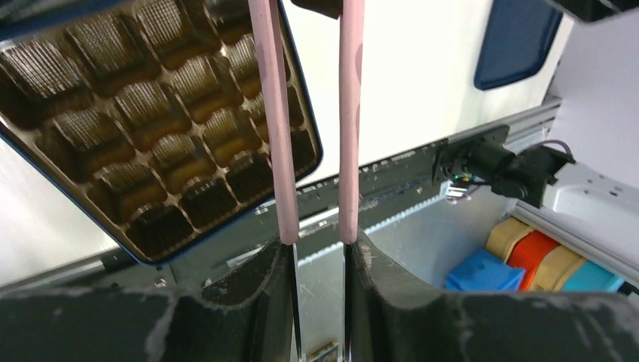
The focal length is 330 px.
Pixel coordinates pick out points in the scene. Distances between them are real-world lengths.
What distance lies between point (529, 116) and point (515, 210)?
301 mm

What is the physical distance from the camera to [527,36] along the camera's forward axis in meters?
0.504

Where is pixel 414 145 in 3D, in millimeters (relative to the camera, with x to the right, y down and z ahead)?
(134, -55, 483)

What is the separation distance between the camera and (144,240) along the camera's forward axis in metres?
0.269

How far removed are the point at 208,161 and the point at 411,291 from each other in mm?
239

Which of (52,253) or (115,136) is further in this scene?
(52,253)

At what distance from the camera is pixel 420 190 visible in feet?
1.763

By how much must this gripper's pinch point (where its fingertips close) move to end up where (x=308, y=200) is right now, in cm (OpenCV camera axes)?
(-1.8, 0.5, 26.2)

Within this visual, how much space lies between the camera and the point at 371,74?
371 mm

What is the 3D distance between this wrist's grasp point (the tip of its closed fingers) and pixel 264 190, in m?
0.163

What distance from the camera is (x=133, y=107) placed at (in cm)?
24.7

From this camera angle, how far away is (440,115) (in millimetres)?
482

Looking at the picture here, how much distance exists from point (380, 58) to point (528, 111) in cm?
44.0

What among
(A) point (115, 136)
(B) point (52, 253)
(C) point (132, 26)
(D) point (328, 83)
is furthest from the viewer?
(D) point (328, 83)

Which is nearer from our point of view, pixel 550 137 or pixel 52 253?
pixel 52 253

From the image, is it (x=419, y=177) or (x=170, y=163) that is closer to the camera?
(x=170, y=163)

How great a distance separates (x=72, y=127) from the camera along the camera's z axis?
23.3 centimetres

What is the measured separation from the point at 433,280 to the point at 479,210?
0.654ft

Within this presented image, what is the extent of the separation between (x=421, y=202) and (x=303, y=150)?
31.9 centimetres

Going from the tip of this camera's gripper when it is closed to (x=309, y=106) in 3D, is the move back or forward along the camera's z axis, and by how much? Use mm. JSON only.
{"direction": "forward", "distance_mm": 128}

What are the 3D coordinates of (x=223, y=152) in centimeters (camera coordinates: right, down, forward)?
(-8.6, -2.5, 27.7)

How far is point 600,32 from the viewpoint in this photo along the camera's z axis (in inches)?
24.30

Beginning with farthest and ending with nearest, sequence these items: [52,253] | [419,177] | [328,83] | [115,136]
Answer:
[419,177] > [328,83] > [52,253] > [115,136]

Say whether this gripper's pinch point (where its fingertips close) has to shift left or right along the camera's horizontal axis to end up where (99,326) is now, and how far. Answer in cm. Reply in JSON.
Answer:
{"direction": "left", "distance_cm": 2.0}

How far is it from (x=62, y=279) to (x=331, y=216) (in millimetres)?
294

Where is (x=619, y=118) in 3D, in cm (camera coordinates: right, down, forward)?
(57.9, -12.5, 63.5)

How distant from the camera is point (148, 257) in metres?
0.258
